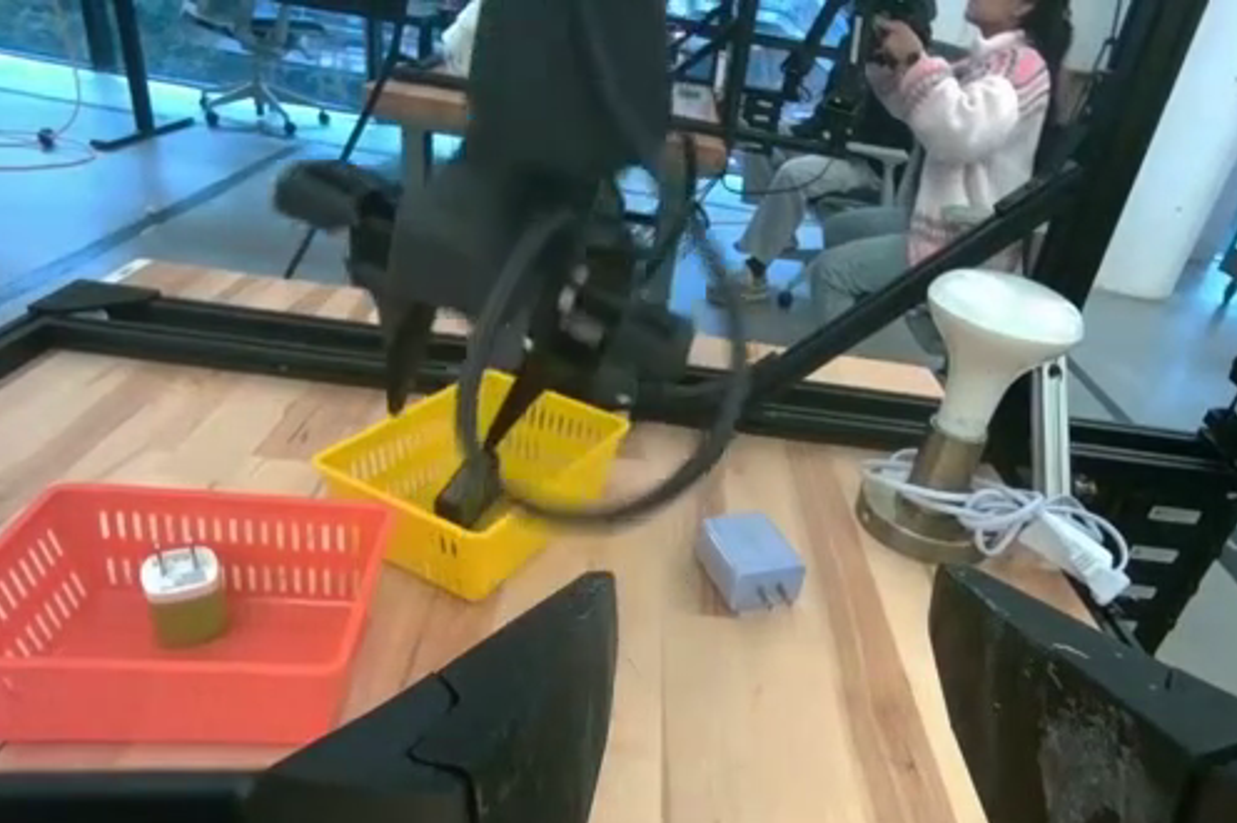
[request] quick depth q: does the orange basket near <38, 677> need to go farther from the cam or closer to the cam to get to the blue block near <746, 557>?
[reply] farther
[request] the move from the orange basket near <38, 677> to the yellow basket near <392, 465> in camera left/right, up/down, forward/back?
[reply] right by 2.3 inches, up by 3.0 inches and forward by 7.0 inches
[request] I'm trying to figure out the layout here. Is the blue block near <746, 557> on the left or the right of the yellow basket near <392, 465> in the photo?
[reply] right
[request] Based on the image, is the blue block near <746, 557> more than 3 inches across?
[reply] no
